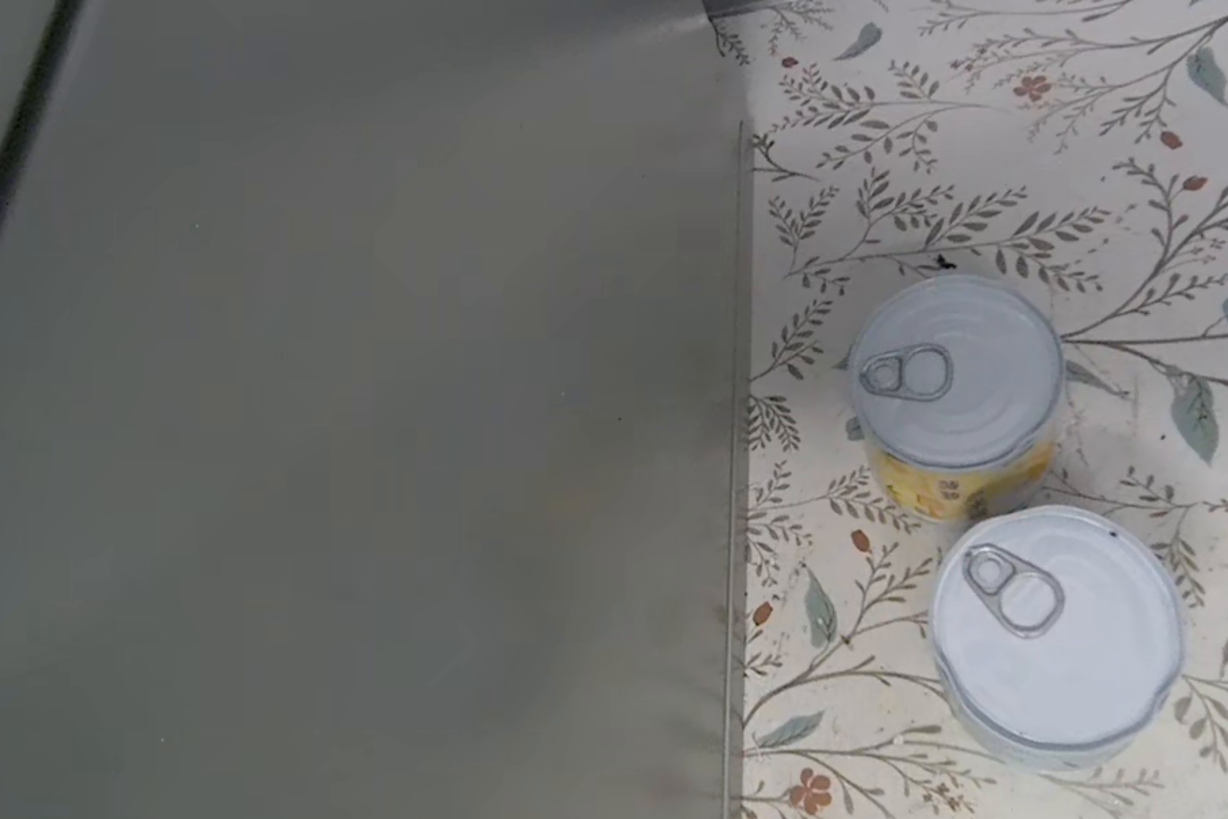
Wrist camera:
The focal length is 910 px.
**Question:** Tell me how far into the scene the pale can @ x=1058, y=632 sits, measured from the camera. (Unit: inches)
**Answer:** Somewhere near 11.5 inches.

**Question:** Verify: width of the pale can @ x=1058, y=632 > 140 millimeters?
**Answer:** No.

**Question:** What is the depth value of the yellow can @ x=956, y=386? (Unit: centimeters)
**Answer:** I'd say 33.3 centimeters.

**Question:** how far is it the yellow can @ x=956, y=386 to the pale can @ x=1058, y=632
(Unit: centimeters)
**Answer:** About 8.9 centimeters, straight-line.

